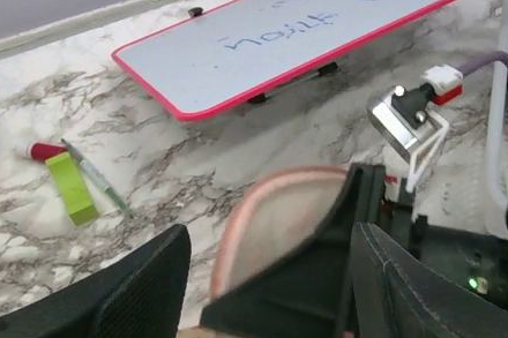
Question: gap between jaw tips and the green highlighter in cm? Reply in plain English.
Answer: The distance separating the green highlighter from the fingertips is 44.7 cm.

